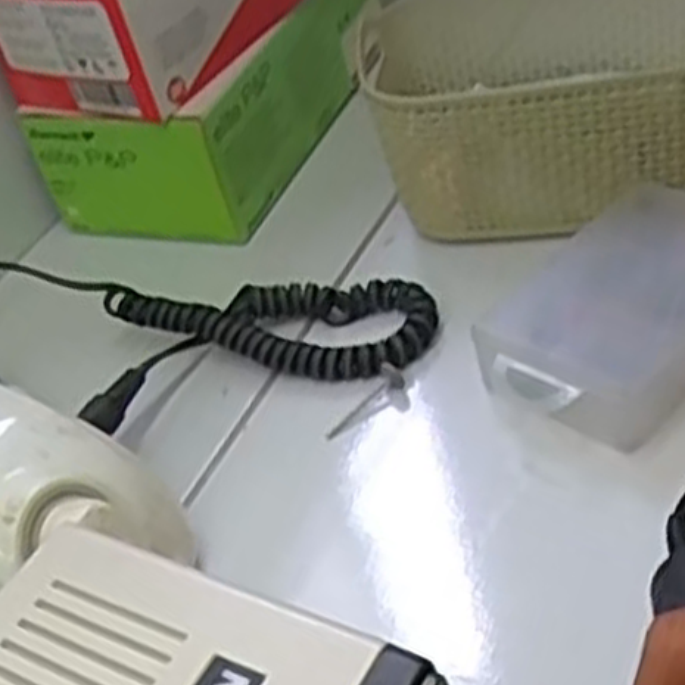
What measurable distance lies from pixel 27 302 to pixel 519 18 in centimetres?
28.0

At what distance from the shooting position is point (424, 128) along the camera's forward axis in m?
0.488

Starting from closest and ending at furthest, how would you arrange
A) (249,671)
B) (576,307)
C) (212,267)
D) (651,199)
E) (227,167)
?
(249,671), (576,307), (651,199), (227,167), (212,267)

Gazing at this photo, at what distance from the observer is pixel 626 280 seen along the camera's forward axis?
43.7cm

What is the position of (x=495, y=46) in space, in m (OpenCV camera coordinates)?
(0.078, -0.152, 0.580)

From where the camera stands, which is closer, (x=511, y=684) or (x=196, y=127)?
(x=511, y=684)

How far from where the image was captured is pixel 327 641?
276 mm

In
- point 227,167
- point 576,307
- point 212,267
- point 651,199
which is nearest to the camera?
point 576,307

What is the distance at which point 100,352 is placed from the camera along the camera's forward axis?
1.679ft

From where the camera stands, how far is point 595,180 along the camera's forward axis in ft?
1.622

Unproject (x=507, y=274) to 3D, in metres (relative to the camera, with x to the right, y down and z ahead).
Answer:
(0.077, -0.032, 0.531)

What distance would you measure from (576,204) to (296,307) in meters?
0.133

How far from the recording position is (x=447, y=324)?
19.15 inches

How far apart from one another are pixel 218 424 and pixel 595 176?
0.643 feet

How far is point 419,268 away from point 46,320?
177 mm

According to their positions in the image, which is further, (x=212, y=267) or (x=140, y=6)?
(x=212, y=267)

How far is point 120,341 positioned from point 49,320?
38mm

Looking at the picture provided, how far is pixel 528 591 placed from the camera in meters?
0.435

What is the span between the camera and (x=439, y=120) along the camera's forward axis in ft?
1.583

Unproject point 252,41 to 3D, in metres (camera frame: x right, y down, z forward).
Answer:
(-0.045, -0.150, 0.561)

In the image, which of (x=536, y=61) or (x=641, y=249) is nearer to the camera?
(x=641, y=249)

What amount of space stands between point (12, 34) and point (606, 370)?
0.318m

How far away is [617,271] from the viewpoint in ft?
1.440
